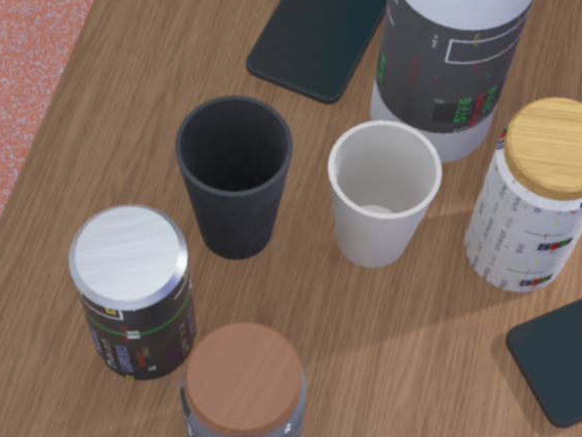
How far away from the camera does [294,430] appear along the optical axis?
2.033 ft

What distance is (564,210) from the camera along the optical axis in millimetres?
655

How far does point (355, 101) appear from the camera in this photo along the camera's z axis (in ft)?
2.724

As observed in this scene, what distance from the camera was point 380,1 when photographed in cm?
86.3

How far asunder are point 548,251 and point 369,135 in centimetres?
13.4

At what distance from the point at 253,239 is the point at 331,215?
0.234ft

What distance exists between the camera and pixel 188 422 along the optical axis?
61.4cm

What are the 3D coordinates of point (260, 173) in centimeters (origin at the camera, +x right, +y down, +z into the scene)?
(-2.0, -3.0, 75.3)

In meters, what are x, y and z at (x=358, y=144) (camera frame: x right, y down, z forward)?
(0.043, -0.047, 0.723)

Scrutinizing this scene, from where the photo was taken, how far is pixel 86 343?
736 mm

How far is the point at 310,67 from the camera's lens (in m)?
0.833

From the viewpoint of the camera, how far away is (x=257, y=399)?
0.592 metres

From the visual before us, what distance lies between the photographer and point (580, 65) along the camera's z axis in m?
0.851

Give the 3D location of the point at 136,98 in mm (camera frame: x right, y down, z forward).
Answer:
(-112, -87, 826)
